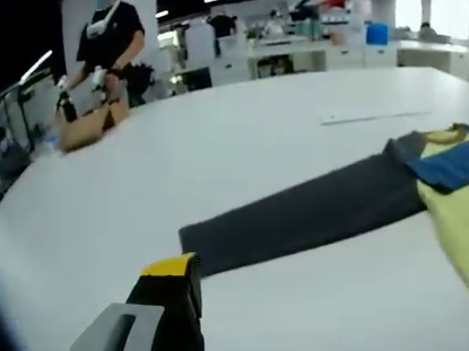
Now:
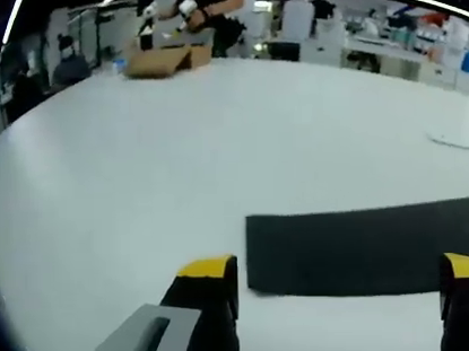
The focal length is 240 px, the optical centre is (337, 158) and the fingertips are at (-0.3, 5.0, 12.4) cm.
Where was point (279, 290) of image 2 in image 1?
[209, 272]
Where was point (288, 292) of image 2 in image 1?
[215, 271]
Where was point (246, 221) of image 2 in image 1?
[180, 233]
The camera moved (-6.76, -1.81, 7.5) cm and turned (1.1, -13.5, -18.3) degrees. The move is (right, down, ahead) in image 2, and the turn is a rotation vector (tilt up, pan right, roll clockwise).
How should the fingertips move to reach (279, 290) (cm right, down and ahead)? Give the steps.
Same point in image 1: (209, 272)
Lens distortion: large, but it mostly cancels out here
Corrected for the turn = (209, 272) rotated by (-1.1, 13.5, 18.3) degrees = (247, 232)
Disparity in y = 232 - 290 = -58 px
Pixels from centre = 232 - 158 = 74 px
Depth = (focal length * move down - pixels from centre * move ahead) / disparity = (240 * (-1.81) - 74 * 7.5) / (-58) = (-434.4 - 555) / (-58) = -989.4 / (-58) = 17.1 cm
Right of the camera ~ -4.8 cm
Down from the camera ~ 10.9 cm
Offset = (right, down, depth) - fingertips = (-4.8, 10.9, 17.1) - (-0.3, 5.0, 12.4) = (-4.5, 5.9, 4.7) cm
Between the fingers? no
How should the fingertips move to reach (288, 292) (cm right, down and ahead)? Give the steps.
Same point in image 1: (215, 271)
Lens distortion: large, but it mostly cancels out here
Corrected for the turn = (215, 271) rotated by (-1.1, 13.5, 18.3) degrees = (252, 234)
Disparity in y = 234 - 292 = -58 px
Pixels from centre = 234 - 158 = 76 px
Depth = (focal length * move down - pixels from centre * move ahead) / disparity = (240 * (-1.81) - 76 * 7.5) / (-58) = (-434.4 - 570) / (-58) = -1004.4 / (-58) = 17.3 cm
Right of the camera ~ -4.0 cm
Down from the camera ~ 11.2 cm
Offset = (right, down, depth) - fingertips = (-4.0, 11.2, 17.3) - (-0.3, 5.0, 12.4) = (-3.7, 6.2, 4.9) cm
Between the fingers? no
